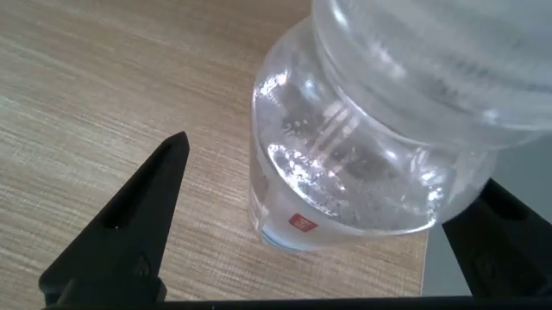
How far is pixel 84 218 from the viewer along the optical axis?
0.692ft

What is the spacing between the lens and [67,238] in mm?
205

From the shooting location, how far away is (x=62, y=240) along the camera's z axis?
0.204 meters
